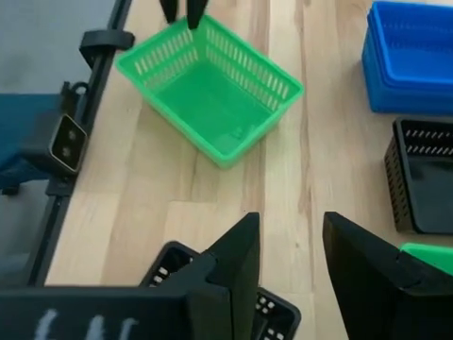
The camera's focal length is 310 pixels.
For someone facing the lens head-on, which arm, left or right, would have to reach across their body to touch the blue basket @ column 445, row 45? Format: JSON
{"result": "right"}

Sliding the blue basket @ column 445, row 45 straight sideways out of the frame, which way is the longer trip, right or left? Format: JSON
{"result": "left"}

